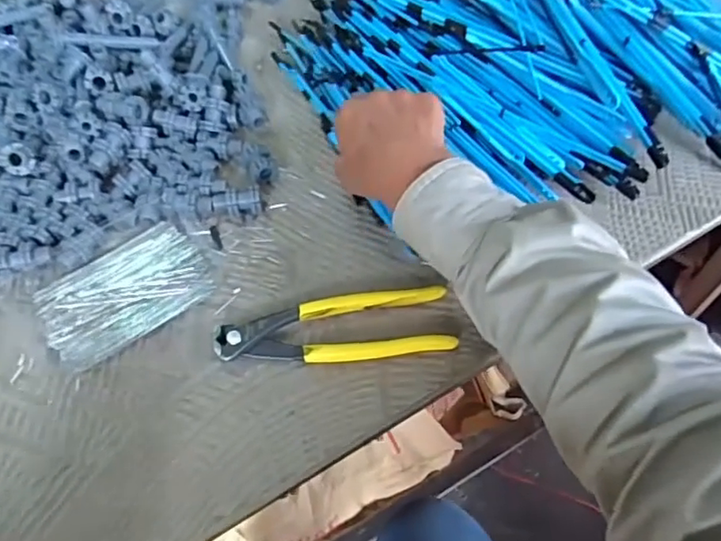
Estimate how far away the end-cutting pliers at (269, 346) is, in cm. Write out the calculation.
Opposite edges: (221, 360), (454, 335)
Actual size across the line of sight ≈ 16.7 cm
Size in pixels = sqrt((454 - 221)^2 + (360 - 335)^2) = 234 px
Focal length ≈ 590 px
Distance = focal length * actual size / size in pixels = 590 * 16.7 / 234 = 42.1 cm
